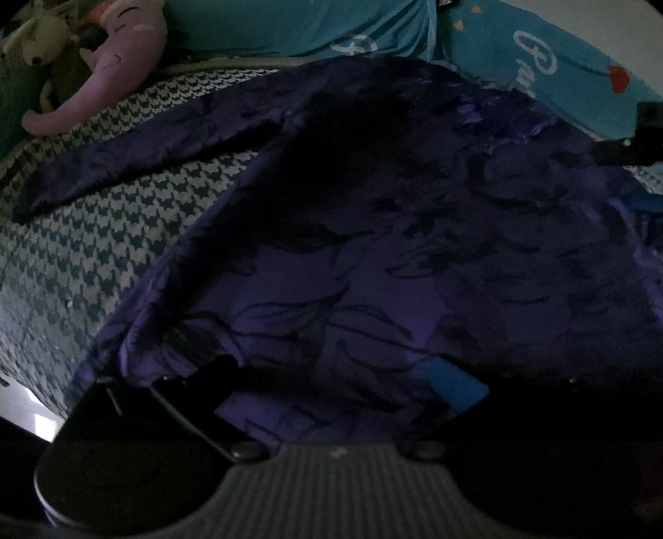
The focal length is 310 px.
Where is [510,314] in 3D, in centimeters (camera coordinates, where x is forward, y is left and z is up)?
(17.6, -11.0, -1.8)

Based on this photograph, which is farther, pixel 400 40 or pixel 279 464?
pixel 400 40

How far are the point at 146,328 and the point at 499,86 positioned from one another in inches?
19.53

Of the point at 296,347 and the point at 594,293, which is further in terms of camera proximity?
the point at 594,293

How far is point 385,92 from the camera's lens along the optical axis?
0.270 m

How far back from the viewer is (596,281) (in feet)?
0.640

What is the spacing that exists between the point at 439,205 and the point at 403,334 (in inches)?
4.55

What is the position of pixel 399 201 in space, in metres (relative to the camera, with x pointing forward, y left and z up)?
(0.227, -0.046, 0.064)

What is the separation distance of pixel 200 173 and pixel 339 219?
0.471 feet

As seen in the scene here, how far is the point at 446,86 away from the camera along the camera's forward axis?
0.930 ft

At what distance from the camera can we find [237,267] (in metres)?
0.186

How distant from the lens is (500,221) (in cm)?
22.2

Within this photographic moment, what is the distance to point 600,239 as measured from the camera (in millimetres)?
221

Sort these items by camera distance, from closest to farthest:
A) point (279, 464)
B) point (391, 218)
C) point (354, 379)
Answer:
point (279, 464) → point (354, 379) → point (391, 218)

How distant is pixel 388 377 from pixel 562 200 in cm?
25.1

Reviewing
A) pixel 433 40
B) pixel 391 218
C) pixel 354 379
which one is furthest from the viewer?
pixel 433 40

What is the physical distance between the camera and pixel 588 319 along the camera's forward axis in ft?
0.570

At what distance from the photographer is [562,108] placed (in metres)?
0.336

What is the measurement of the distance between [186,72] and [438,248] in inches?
19.70

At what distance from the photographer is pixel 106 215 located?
0.722 ft

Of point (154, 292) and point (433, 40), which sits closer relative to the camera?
point (154, 292)

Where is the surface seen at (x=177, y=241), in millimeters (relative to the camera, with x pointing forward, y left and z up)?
(182, 105, 29)

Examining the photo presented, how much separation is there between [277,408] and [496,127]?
0.341m
